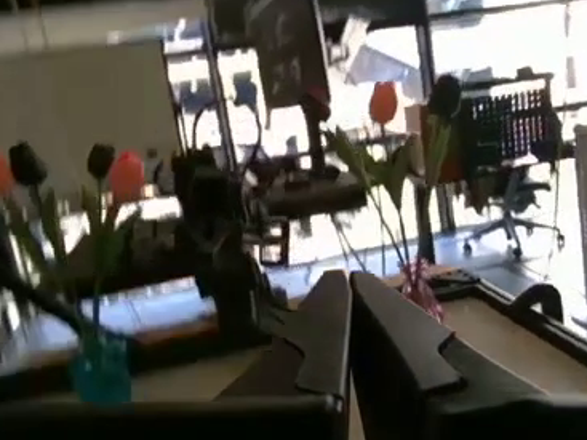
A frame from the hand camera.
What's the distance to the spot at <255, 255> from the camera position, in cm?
61.7 cm
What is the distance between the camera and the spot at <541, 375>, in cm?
56.0 cm
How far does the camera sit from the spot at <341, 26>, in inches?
130.8 in
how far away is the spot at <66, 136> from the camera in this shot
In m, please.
3.013 m
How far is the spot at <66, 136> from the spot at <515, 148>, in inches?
96.2 in
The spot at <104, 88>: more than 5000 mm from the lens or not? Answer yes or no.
No
